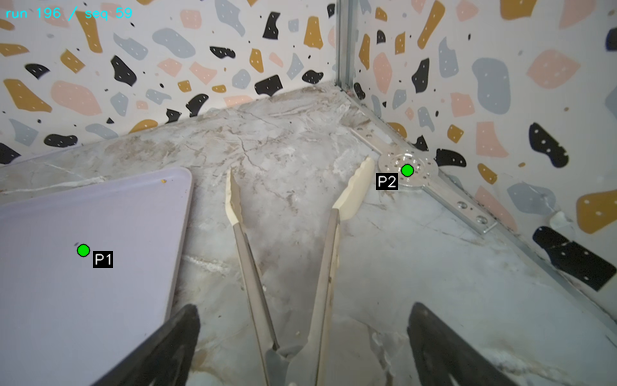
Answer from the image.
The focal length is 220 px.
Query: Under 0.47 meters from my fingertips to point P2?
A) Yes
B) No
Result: A)
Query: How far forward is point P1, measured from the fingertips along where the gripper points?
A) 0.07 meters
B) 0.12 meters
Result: B)
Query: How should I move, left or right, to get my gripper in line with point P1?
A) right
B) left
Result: B)
